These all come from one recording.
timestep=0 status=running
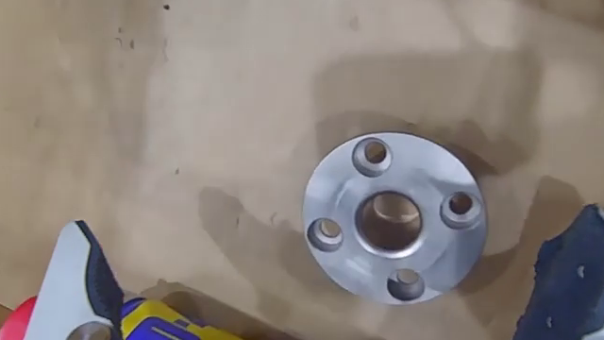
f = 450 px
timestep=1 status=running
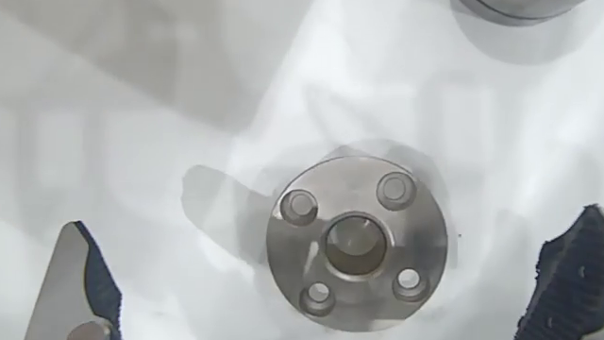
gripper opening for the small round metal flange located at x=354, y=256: 57 millimetres.
